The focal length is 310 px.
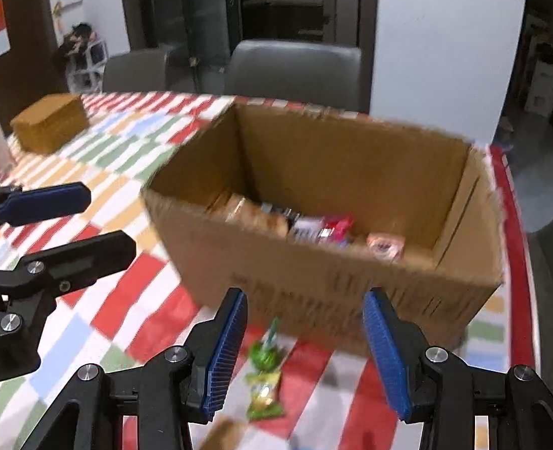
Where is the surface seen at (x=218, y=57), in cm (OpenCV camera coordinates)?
(-36.6, -98.3, 162.9)

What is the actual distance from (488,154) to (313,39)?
3.116 meters

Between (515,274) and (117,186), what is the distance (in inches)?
23.41

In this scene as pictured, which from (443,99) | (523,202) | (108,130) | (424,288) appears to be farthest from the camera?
(523,202)

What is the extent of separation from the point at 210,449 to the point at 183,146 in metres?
0.249

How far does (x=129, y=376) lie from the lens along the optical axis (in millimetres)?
76

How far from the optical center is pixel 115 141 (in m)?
0.596

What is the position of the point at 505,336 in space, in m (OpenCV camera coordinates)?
(0.229, 0.118, 0.237)

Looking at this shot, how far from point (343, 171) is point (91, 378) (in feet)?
0.891

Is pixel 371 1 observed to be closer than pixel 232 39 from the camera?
Yes

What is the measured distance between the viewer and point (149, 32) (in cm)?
166.3

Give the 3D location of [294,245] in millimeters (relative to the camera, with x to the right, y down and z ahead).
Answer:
(9, 11, 162)

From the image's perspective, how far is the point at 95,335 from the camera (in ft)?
0.926

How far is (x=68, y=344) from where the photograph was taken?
271mm

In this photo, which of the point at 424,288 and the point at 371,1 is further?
the point at 371,1

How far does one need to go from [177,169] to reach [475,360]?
0.316 m

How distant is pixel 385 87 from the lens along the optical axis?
3.983 ft

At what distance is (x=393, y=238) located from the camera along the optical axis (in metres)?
0.324

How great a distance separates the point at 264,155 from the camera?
1.051ft

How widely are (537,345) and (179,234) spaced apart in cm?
35.6

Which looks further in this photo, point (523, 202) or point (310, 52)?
point (523, 202)

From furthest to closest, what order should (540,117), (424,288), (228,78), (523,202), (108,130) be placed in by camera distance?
(540,117) > (523,202) > (228,78) > (108,130) > (424,288)

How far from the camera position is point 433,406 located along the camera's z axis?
0.204 ft
